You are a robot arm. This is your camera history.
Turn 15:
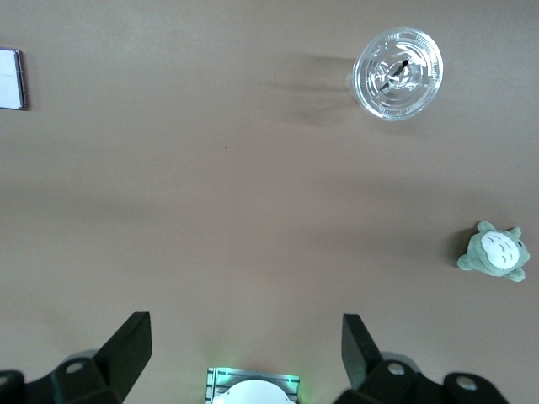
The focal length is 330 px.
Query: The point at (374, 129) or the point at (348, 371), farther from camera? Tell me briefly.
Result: The point at (374, 129), I'd say.
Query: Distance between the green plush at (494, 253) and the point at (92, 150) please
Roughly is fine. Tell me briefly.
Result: Looks like 681 mm.
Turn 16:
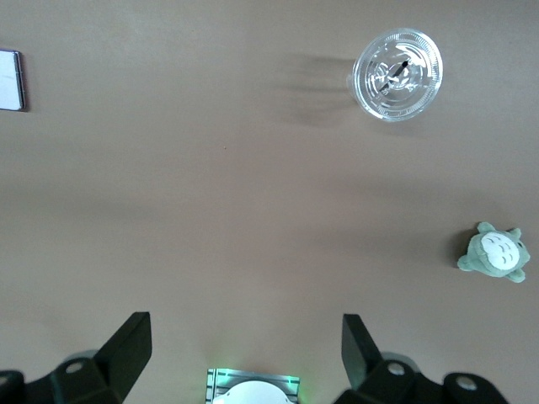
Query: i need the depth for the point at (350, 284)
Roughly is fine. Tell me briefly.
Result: 613 mm from the camera.
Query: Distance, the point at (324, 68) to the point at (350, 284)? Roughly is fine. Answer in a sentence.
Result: That's roughly 384 mm.
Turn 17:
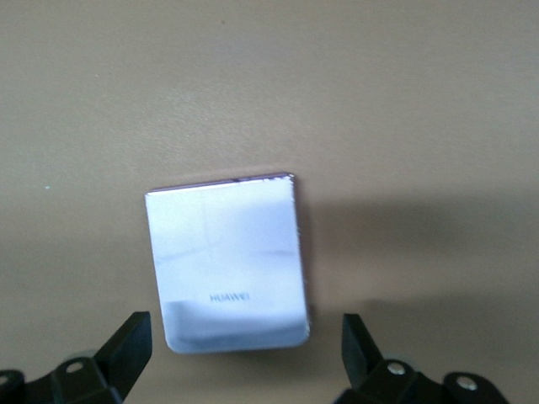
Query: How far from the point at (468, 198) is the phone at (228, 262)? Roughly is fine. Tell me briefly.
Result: Estimated: 122 mm.
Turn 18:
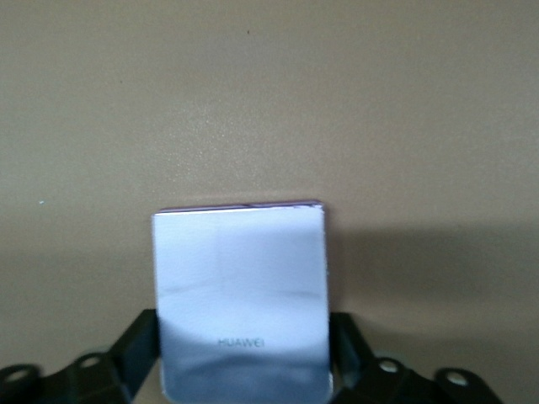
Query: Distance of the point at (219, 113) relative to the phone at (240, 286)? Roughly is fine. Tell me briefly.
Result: 81 mm or so.
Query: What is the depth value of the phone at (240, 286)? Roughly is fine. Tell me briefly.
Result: About 134 mm.
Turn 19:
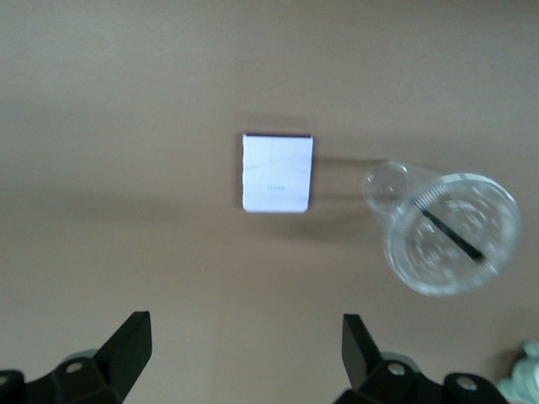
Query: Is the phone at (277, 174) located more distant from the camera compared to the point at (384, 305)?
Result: no
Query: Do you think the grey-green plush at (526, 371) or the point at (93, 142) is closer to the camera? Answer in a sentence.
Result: It's the point at (93, 142).
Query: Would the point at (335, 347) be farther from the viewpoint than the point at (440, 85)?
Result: yes
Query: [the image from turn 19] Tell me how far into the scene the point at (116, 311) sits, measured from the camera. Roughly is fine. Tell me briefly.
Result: About 428 mm from the camera.
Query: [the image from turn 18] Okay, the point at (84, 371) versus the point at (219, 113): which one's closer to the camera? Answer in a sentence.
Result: It's the point at (84, 371).
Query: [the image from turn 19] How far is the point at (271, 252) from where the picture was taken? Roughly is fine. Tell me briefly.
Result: Approximately 405 mm.
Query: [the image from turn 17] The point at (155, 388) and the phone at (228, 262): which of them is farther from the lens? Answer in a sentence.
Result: The farther one is the point at (155, 388).
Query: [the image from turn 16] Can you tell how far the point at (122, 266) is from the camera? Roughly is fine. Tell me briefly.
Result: 607 mm, roughly.
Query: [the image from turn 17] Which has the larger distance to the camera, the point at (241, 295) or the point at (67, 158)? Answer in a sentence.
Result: The point at (67, 158) is the farther one.
